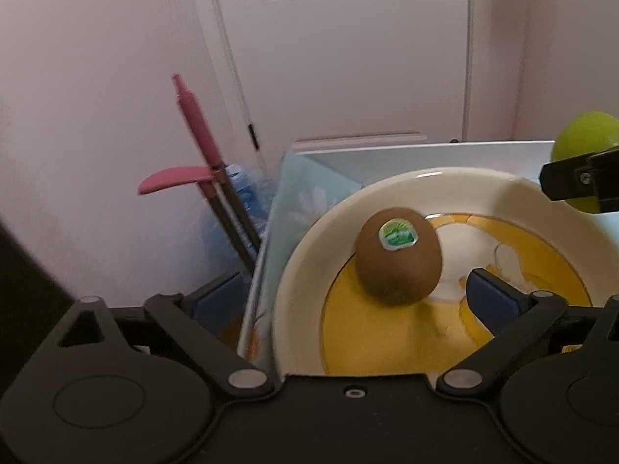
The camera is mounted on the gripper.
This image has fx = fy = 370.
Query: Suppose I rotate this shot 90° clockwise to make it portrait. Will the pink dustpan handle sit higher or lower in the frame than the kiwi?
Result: Higher
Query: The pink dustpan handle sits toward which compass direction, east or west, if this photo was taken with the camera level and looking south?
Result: East
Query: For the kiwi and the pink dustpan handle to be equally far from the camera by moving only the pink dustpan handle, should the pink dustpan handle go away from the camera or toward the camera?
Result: Toward the camera
